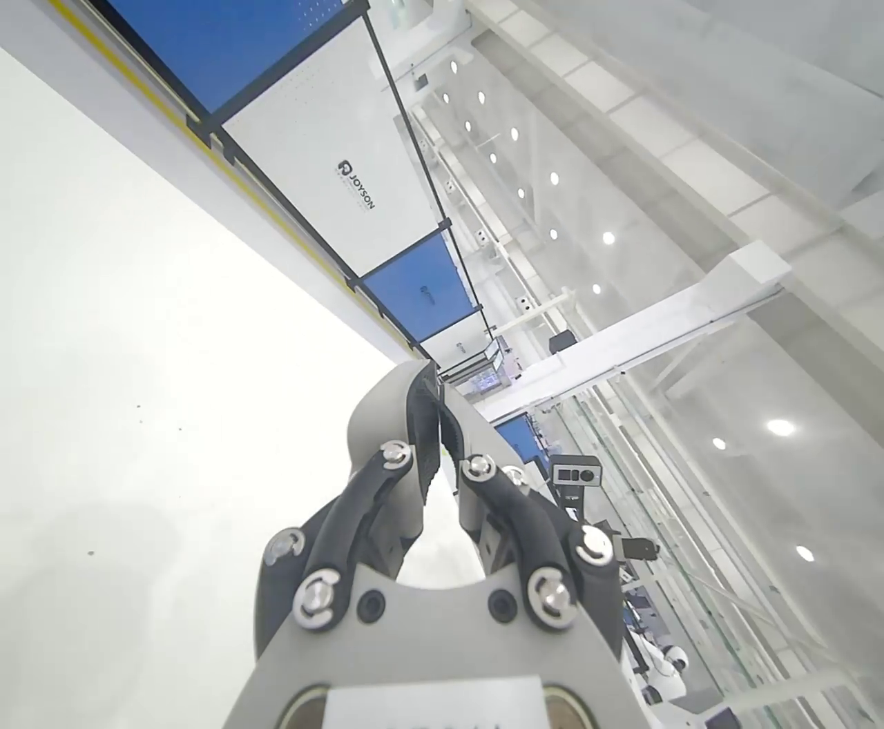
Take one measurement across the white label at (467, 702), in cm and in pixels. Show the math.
Physical span: about 3.4 cm
Edge pixels: (327, 702), (544, 702)
Span in the image = 544 - 327 = 217 px
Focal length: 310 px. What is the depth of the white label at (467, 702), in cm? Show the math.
Distance from the camera = focal length * physical span / span in the image = 310 * 3.4 / 217 = 4.9 cm
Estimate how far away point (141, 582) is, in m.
0.167
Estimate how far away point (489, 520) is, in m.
0.079
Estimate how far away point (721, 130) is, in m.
2.901
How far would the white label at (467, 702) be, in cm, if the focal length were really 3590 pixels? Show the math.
Distance from the camera = focal length * physical span / span in the image = 3590 * 3.4 / 217 = 56.2 cm
